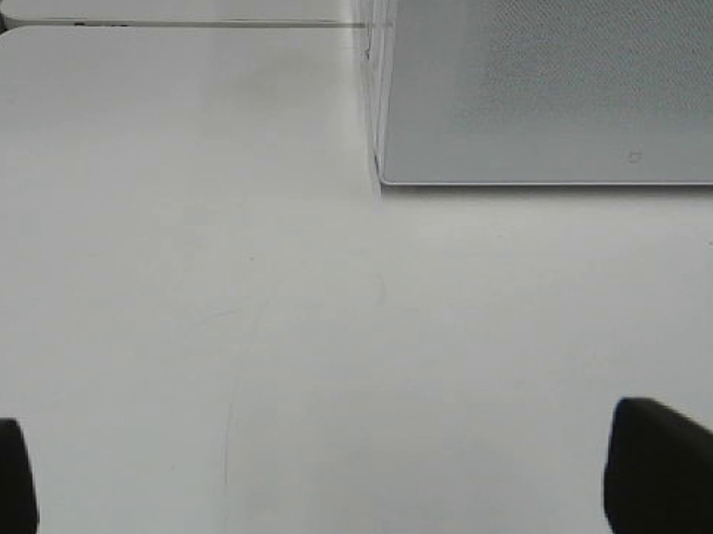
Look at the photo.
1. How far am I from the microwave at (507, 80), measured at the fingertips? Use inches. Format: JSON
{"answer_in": 17.0}
